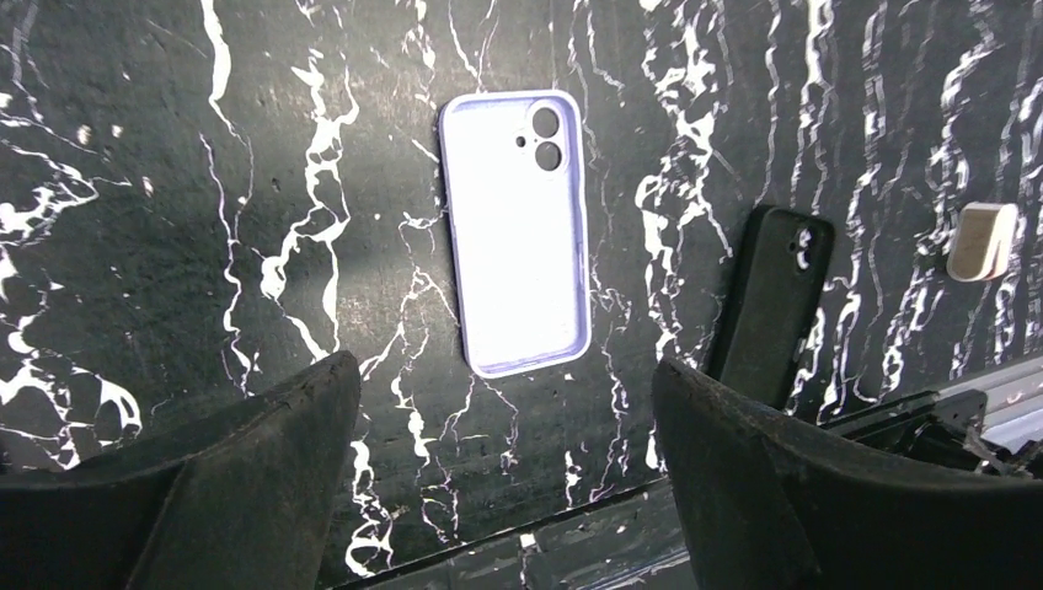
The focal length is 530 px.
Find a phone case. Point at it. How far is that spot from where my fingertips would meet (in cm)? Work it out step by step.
Where the fingertips would meet: at (503, 363), depth ≈ 14.9 cm
Phone case: at (515, 202), depth ≈ 29.0 cm
Ahead = object depth - fingertip depth = 29.0 - 14.9 = 14.1 cm
Right of the fingertips ≈ 0.5 cm
Down from the fingertips ≈ -7.1 cm
Distance = sqrt(ahead^2 + right^2 + down^2) = sqrt(14.1^2 + 0.5^2 + (-7.1)^2) = 15.8 cm
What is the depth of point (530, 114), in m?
0.282
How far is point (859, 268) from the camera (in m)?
0.414
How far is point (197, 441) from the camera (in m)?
0.083
